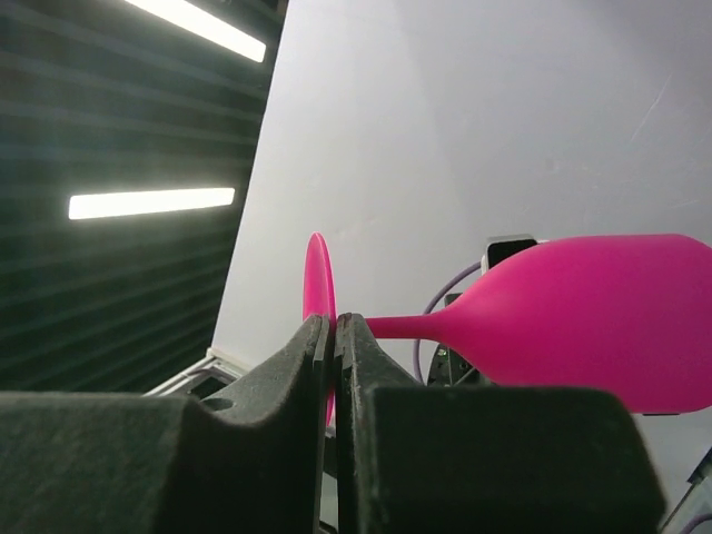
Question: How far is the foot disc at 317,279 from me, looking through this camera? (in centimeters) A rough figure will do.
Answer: Estimated at 17 centimeters.

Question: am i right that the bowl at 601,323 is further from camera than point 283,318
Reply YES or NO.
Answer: NO.

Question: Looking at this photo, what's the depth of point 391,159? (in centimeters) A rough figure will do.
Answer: That's 77 centimeters.

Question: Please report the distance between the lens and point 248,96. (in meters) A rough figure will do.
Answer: About 2.56 meters.

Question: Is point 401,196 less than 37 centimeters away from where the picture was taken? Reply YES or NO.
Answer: NO.

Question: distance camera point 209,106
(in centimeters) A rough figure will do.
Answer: Its depth is about 228 centimeters.

